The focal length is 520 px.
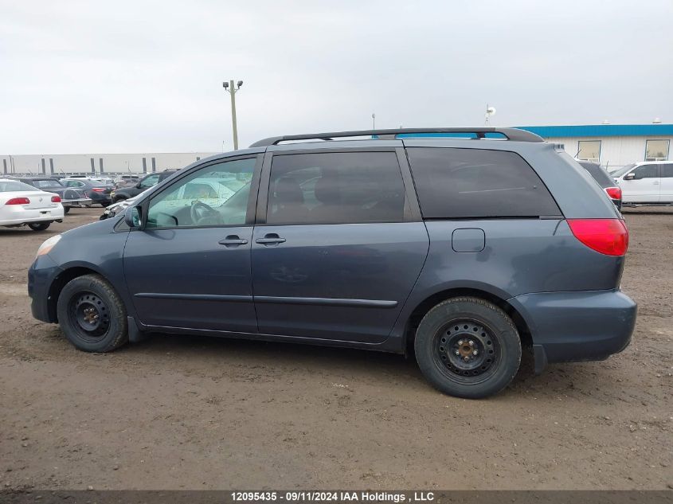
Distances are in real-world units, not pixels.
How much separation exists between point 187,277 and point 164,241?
37 centimetres

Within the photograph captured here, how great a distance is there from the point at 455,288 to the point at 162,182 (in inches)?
101

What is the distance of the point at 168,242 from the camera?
4.19 meters

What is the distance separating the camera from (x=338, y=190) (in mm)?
3861

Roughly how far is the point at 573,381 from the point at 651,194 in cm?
1651

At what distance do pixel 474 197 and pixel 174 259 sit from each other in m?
2.37

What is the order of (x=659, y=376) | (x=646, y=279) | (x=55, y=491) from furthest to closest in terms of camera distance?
(x=646, y=279) > (x=659, y=376) > (x=55, y=491)

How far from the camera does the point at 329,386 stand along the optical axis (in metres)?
3.83

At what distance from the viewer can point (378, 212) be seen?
373 cm

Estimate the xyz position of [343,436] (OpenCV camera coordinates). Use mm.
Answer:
(43, 1115, 3115)

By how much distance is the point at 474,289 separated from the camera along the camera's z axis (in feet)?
11.5

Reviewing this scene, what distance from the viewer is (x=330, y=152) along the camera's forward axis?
12.9 feet

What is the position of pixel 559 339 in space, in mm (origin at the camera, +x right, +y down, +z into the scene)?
(1459, 573, 3377)

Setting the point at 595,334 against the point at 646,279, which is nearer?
the point at 595,334

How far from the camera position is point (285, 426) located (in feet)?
10.6

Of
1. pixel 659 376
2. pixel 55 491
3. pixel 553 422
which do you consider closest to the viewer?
pixel 55 491

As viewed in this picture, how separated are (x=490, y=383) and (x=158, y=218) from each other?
9.57ft

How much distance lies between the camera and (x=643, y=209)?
20.4m

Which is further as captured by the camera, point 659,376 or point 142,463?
point 659,376

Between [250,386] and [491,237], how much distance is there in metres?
2.04

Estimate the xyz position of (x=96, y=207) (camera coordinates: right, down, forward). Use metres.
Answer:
(-11.93, -2.22, 25.69)

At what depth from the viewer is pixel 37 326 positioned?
5.34m

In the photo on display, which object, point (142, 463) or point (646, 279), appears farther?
point (646, 279)
